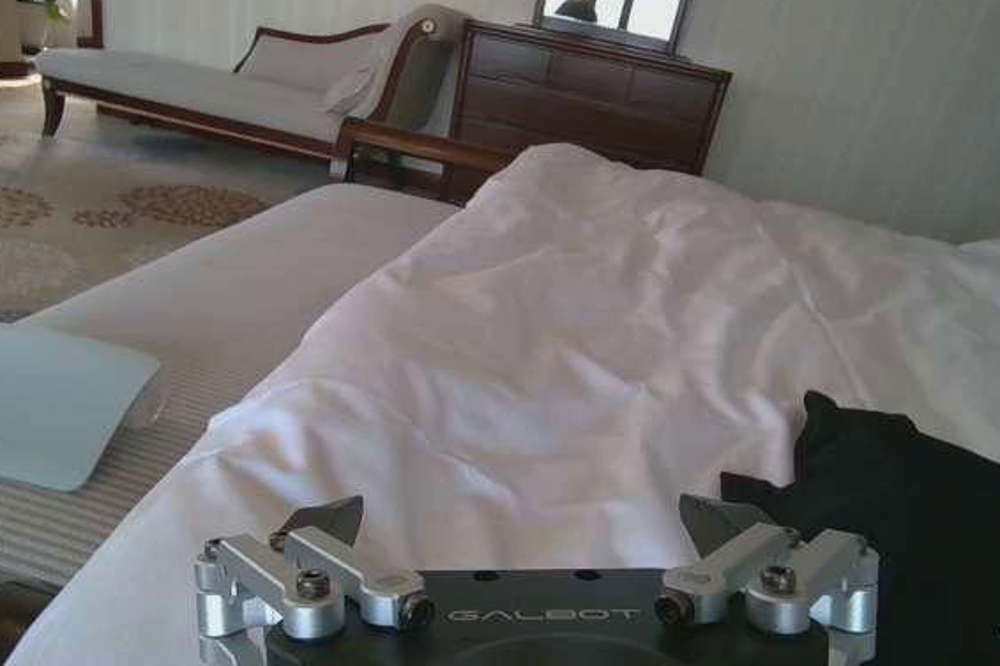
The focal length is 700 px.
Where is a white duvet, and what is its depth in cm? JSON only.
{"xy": [610, 336], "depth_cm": 67.0}
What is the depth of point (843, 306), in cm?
88.8
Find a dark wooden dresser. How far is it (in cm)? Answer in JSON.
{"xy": [536, 85], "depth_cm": 304.7}
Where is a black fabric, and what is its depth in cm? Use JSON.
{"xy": [954, 522], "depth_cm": 47.5}
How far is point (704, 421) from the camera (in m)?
0.53
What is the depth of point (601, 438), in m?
0.49
